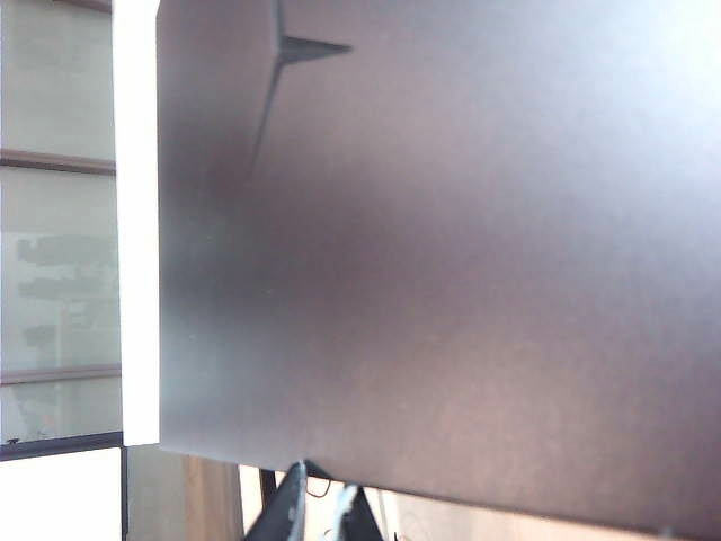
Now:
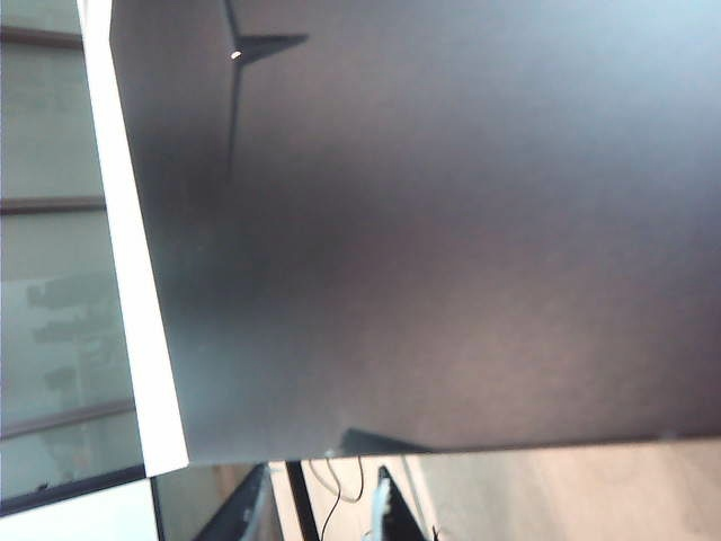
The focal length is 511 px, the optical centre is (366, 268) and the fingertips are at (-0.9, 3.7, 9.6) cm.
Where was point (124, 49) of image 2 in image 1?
[172, 35]
